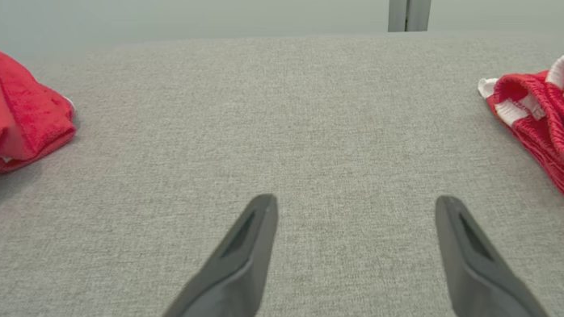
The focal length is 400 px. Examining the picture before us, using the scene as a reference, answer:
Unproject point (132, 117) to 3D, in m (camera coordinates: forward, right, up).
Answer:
(0.308, -0.107, 0.029)

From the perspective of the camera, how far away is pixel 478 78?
1.002 ft

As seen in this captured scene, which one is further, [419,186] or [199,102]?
[199,102]

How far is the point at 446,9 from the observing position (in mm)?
693

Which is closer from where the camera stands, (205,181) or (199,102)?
(205,181)

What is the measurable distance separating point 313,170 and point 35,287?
0.151 metres

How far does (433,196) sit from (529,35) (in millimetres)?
293

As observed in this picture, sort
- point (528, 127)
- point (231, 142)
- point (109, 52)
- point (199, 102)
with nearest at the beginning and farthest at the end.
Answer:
point (528, 127)
point (231, 142)
point (199, 102)
point (109, 52)

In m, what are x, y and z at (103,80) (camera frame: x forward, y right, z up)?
(0.371, -0.153, 0.067)

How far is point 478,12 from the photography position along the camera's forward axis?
69.0cm

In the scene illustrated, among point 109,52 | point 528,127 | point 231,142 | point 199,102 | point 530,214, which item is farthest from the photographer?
point 109,52

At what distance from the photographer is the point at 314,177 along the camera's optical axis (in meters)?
0.233

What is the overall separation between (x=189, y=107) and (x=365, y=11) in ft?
1.644

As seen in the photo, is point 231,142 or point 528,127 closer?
point 528,127

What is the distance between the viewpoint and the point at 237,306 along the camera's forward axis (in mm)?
79

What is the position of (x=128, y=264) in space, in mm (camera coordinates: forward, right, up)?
(202, -75, -52)

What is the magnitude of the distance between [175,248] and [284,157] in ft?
0.278

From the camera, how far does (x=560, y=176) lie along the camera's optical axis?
0.197 metres

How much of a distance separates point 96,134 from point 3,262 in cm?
10.8

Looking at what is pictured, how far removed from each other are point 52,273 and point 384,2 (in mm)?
661

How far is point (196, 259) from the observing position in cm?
19.9

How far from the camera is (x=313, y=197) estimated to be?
0.723 feet

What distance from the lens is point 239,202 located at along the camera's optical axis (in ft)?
0.737
